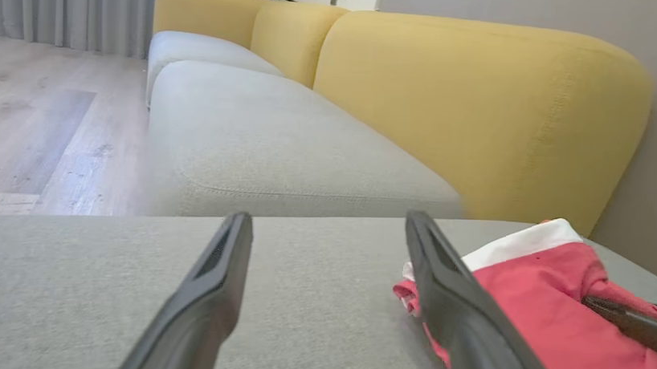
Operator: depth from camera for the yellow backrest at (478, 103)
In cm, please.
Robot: Approx. 83.6 centimetres
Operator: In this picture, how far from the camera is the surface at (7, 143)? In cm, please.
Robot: Approx. 126.5 centimetres
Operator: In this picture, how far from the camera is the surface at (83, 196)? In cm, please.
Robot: Approx. 106.3 centimetres
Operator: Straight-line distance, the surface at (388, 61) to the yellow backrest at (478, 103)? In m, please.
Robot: Approx. 0.410 metres
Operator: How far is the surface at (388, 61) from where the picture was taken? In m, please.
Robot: Approx. 1.169 metres
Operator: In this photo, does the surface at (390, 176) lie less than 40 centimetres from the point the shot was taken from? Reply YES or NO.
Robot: NO
